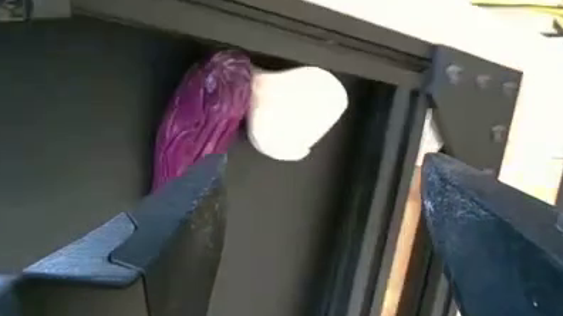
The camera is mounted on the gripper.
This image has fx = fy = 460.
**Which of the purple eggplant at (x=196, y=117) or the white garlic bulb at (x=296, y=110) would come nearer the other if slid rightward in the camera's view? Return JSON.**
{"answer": "the purple eggplant"}

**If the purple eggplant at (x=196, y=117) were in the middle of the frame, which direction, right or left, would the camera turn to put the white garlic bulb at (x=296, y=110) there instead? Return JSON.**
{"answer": "right"}

